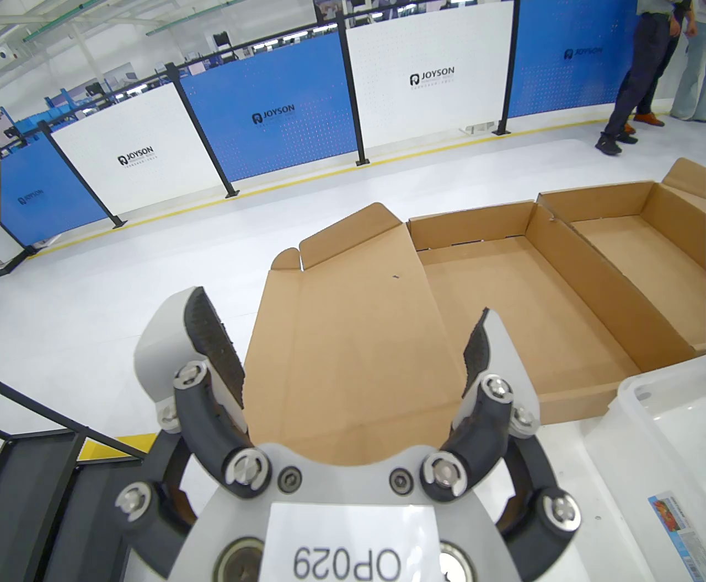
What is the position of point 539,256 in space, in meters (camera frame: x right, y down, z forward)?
(0.313, -0.063, 0.406)

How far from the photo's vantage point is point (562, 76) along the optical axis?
7.234 ft

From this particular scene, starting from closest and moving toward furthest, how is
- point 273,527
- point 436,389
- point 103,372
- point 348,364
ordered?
point 273,527 → point 436,389 → point 348,364 → point 103,372

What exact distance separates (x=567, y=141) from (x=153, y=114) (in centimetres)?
371.6

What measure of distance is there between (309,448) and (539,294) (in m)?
0.364

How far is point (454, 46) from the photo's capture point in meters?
2.066

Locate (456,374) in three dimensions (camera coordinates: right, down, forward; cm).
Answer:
(10.5, 7.2, 23.9)

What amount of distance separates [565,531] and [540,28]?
11.116ft

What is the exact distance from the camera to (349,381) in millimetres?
289

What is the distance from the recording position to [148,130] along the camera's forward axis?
237.0 centimetres

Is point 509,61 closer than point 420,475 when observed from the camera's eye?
No

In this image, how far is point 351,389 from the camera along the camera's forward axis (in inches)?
11.04

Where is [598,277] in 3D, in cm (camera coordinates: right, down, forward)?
(31.1, -2.3, 30.2)

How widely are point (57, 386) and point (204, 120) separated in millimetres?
2413

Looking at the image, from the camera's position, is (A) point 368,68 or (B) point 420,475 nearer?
(B) point 420,475

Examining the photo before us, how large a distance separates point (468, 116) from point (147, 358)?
323.1 centimetres

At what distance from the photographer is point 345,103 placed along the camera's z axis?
2.405 metres

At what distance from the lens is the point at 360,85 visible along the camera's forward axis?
2.273m

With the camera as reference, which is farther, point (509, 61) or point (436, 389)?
point (509, 61)

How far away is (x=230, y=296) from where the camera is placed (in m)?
1.614

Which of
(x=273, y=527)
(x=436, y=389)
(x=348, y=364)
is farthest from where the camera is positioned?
(x=348, y=364)

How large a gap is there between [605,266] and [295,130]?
2.863 m

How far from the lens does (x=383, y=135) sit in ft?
8.456
